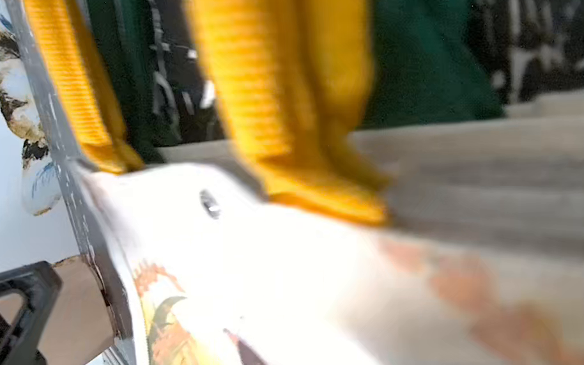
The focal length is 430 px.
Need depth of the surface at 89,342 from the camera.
Somewhere near 50.7 cm.
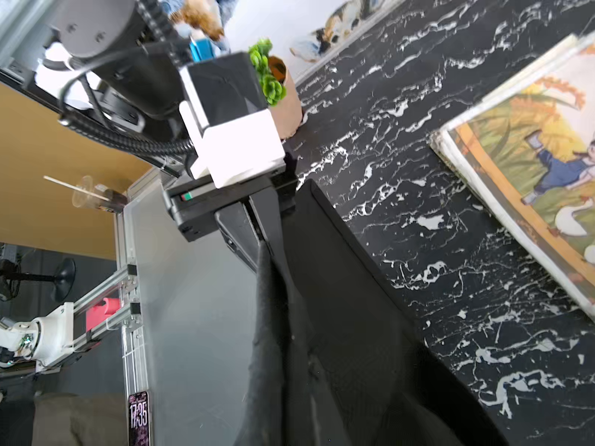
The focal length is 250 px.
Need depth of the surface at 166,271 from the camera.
Somewhere near 69.9 cm.
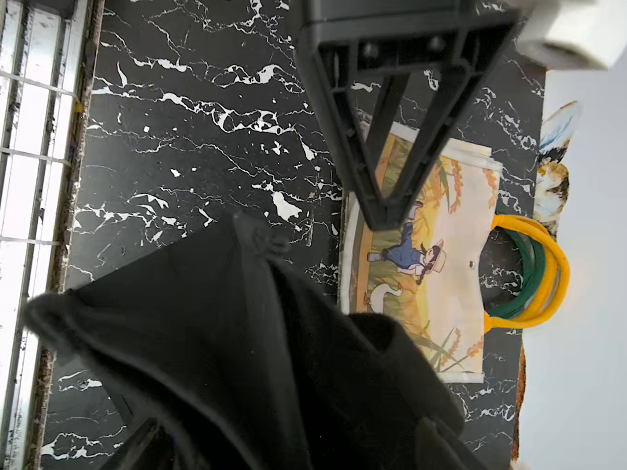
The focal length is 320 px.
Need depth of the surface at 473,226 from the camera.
Somewhere near 50.5 cm.
